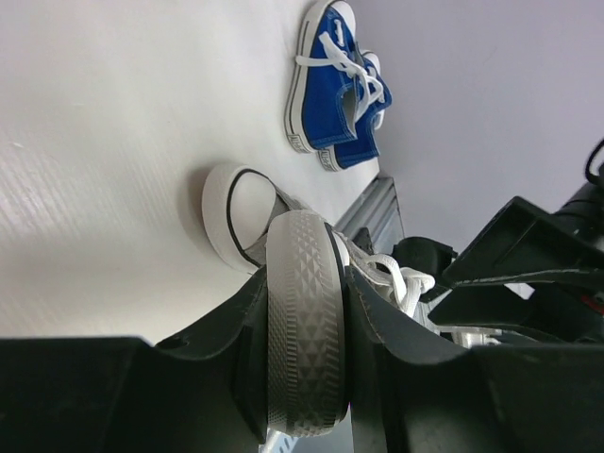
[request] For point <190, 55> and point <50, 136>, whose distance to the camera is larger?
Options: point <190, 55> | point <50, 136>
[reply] point <190, 55>
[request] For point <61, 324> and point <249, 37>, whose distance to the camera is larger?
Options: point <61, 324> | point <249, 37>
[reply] point <249, 37>
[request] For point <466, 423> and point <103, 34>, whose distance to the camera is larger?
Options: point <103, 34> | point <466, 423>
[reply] point <103, 34>
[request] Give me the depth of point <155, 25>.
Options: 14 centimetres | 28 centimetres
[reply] 28 centimetres
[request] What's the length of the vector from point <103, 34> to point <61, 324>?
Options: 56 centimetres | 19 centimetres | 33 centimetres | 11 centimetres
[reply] 19 centimetres
